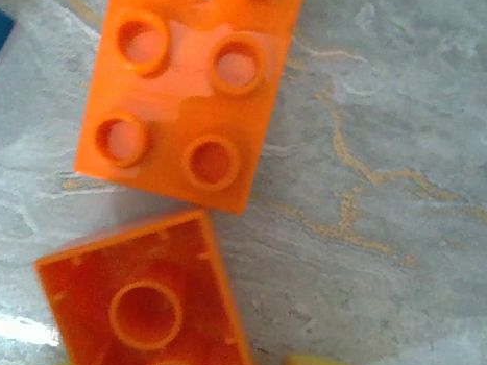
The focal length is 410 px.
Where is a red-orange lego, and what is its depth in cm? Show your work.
Position in the image: (194, 46)
Endpoints: (99, 47), (276, 93)
Size in pixels = sqrt((276 - 99)^2 + (93 - 47)^2) = 183 px
Physical size ≈ 3.1 cm
Depth = focal length * physical size / size in pixels = 410 * 3.1 / 183 = 6.9 cm
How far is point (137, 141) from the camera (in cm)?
7.0
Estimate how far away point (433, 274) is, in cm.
9.1
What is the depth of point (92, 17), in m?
0.086
